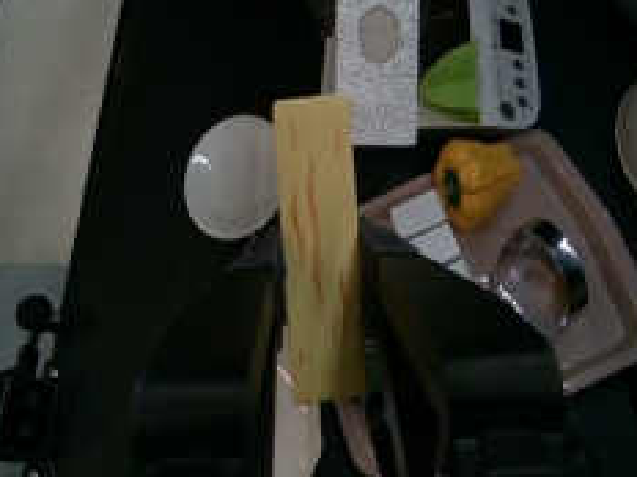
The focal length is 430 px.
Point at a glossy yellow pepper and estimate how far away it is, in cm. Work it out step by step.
Pixel: (470, 179)
Endpoints: (435, 185), (514, 185)
Size in pixels = 514 - 435 = 79 px
True size ~ 5.7 cm
Distance from the camera = focal length * true size / size in pixels = 430 * 5.7 / 79 = 31.0 cm
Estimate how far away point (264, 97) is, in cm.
42.0
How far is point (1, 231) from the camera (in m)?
1.143
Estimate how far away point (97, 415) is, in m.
0.329
